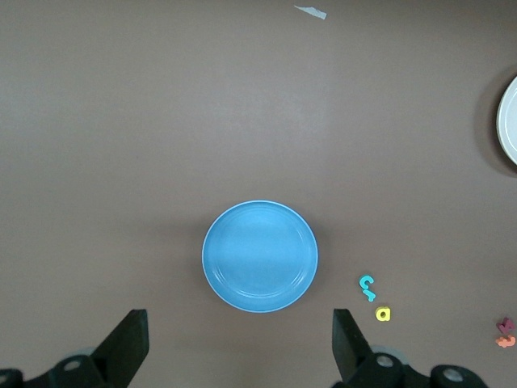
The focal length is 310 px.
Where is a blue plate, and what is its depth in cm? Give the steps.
Location: (259, 246)
Edge pixels: (202, 256), (317, 256)
Span in pixels = 317 - 202 = 115 px
Actual span ≈ 20.0 cm
Distance = focal length * actual span / span in pixels = 310 * 20.0 / 115 = 53.9 cm
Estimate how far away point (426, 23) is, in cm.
51.4
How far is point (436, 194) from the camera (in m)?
0.548
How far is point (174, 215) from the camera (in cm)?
55.5
